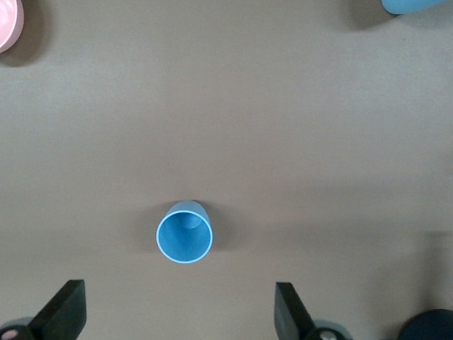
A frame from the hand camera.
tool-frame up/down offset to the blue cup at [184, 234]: 8.4 cm down.
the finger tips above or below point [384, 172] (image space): Below.
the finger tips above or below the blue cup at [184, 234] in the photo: Below.
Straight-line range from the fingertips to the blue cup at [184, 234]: 37.3 cm.
